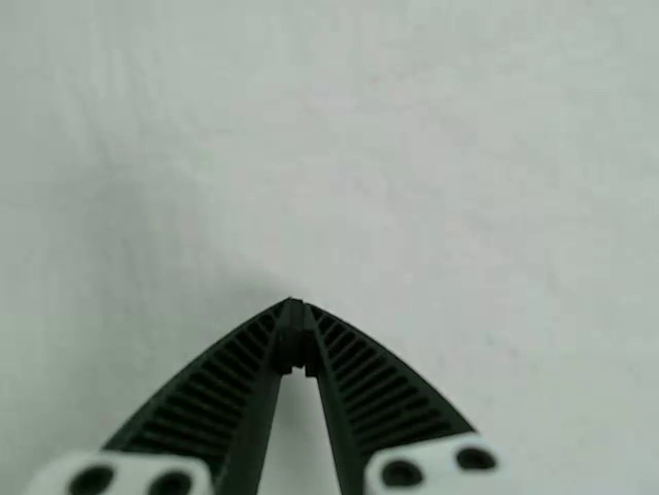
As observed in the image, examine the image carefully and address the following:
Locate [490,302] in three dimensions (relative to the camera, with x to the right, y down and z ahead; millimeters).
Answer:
(47, 17, 137)

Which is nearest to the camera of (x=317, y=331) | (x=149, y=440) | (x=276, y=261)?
(x=149, y=440)

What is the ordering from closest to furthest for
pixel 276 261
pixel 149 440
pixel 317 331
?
pixel 149 440
pixel 317 331
pixel 276 261

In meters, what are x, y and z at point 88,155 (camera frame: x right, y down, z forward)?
(-0.094, -0.035, 0.182)

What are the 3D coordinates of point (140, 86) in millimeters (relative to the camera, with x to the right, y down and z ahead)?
(-72, -61, 179)

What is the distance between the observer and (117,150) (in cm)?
17.8

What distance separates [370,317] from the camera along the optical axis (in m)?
0.14

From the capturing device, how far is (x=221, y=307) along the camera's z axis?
0.523ft

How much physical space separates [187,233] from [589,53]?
0.461ft

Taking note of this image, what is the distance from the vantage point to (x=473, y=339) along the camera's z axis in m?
0.14

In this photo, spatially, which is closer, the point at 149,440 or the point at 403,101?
the point at 149,440

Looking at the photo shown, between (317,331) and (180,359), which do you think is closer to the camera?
(317,331)

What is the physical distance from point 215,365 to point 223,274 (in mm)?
63

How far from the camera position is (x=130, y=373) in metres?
0.17

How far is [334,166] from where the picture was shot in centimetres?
15.4

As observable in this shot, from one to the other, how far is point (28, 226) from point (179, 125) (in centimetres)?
7.5

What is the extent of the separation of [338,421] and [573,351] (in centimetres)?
7.8

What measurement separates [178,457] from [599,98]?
0.464 feet

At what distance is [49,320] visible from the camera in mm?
178

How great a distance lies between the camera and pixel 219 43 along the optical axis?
172 millimetres

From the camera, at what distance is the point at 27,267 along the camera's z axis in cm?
18.3

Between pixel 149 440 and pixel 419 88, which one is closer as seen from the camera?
pixel 149 440
